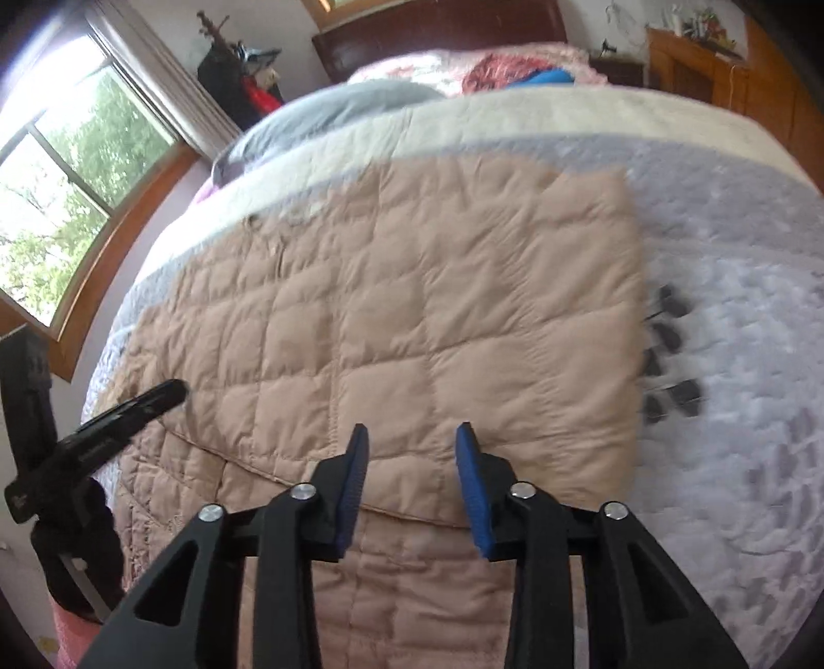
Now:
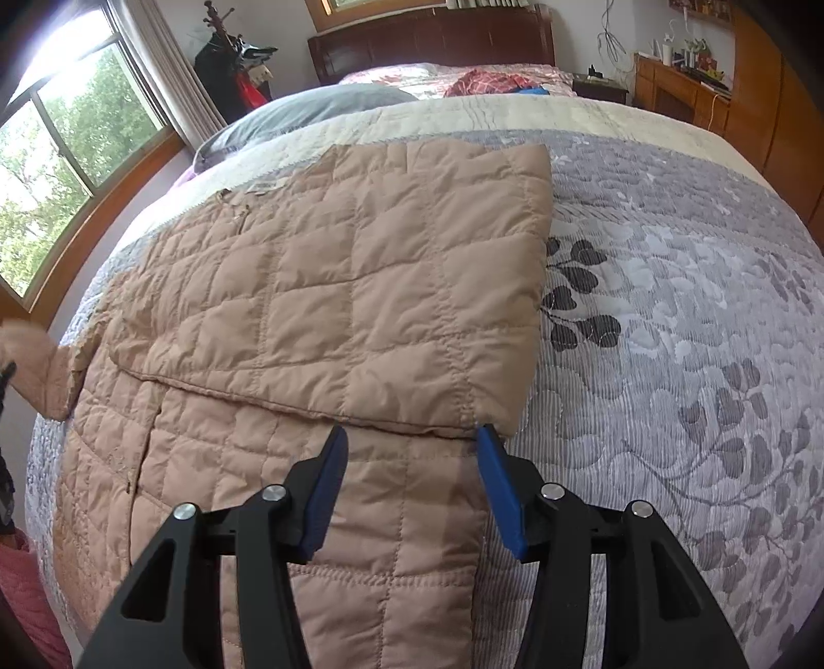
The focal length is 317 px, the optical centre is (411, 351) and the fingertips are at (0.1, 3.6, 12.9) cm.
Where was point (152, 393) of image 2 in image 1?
[206, 463]
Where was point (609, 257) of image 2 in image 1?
[692, 306]
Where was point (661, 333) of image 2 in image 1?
[738, 393]
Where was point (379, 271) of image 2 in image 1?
[463, 345]
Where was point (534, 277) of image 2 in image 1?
[638, 355]
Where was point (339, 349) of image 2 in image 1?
[425, 441]
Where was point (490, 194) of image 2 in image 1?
[584, 246]
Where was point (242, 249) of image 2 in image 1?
[291, 308]
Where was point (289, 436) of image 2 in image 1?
[383, 535]
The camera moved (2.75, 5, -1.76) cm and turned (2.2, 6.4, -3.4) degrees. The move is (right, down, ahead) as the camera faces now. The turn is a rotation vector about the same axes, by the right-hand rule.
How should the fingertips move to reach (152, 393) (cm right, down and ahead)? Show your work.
In image 1: (206, 463)
Lens distortion: too large to triangulate
Depth ≈ 18.7 cm
Right of the camera ≈ -20.5 cm
Down from the camera ≈ 3.3 cm
Offset = (right, down, depth) - fingertips = (-20.5, 3.3, 18.7) - (0.1, 3.6, 12.9) = (-20.6, -0.3, 5.8) cm
Would closing now pinch that exact spot? no
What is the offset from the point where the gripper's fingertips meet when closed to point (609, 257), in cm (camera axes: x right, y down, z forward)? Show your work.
In image 1: (692, 306)
Lens distortion: too large to triangulate
Depth ≈ 17.4 cm
Right of the camera ≈ 13.2 cm
Down from the camera ≈ -6.3 cm
Offset = (right, down, depth) - fingertips = (13.2, -6.3, 17.4) - (0.1, 3.6, 12.9) = (13.1, -9.9, 4.5) cm
Would closing now pinch that exact spot? no
